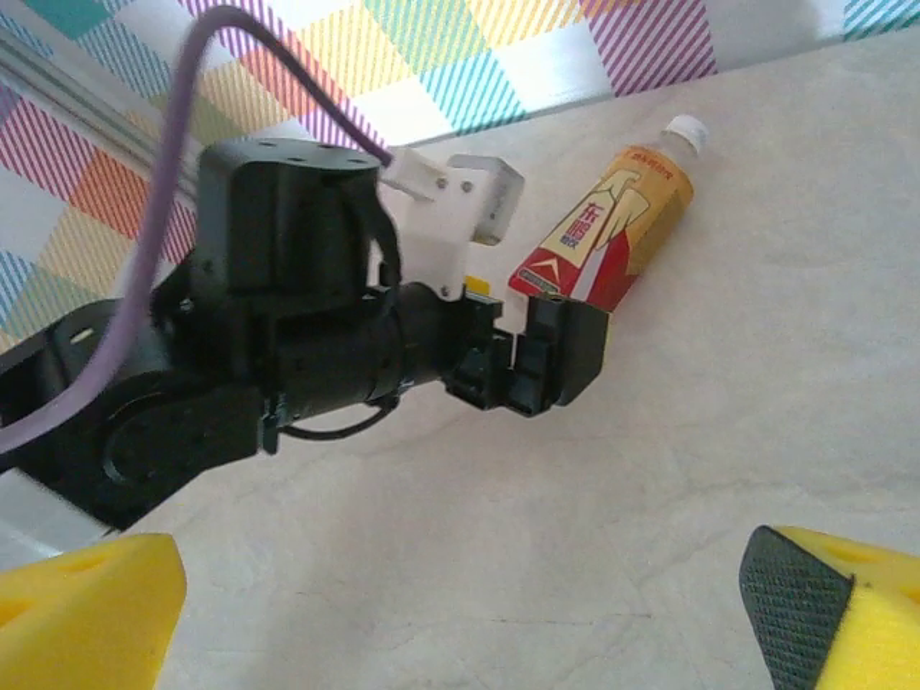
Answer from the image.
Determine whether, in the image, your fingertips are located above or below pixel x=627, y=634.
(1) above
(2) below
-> (1)
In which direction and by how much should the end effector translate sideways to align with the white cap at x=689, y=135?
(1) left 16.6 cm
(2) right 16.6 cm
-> (2)
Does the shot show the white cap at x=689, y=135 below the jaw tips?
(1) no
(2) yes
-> (1)
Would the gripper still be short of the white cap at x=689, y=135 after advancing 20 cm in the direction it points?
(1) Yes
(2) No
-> (1)
